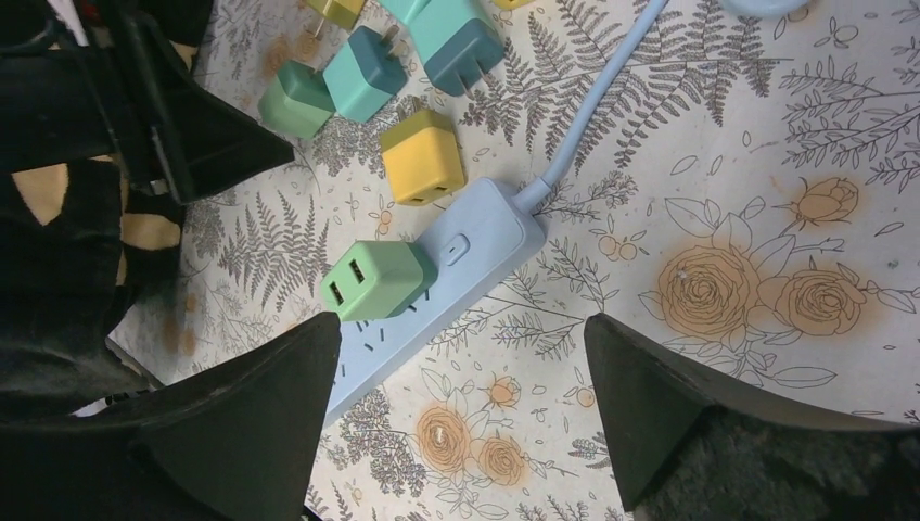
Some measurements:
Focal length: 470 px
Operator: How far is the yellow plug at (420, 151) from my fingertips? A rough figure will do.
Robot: About 14 cm.
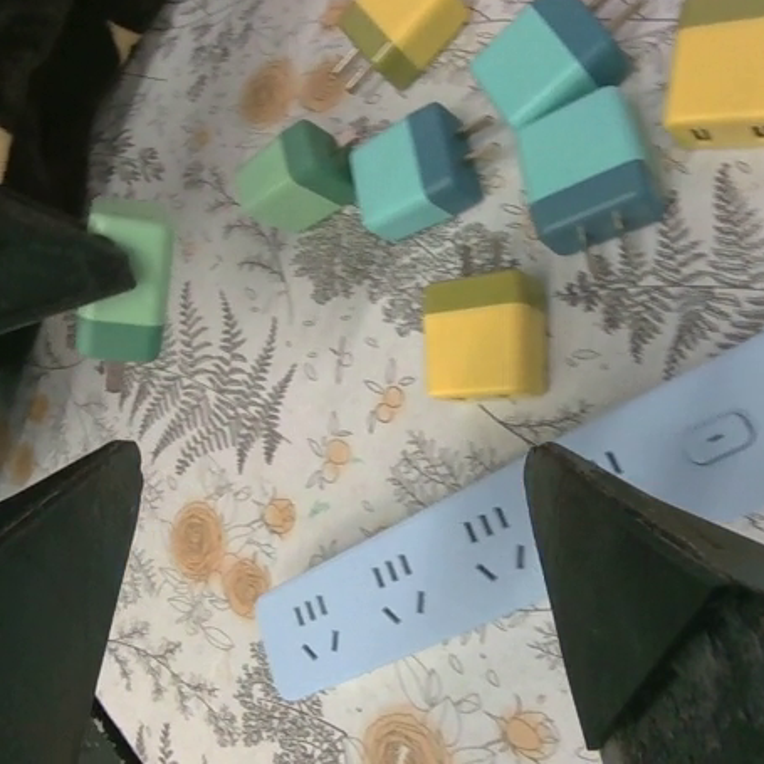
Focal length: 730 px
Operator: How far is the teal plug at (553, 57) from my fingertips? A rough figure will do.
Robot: About 19 cm.
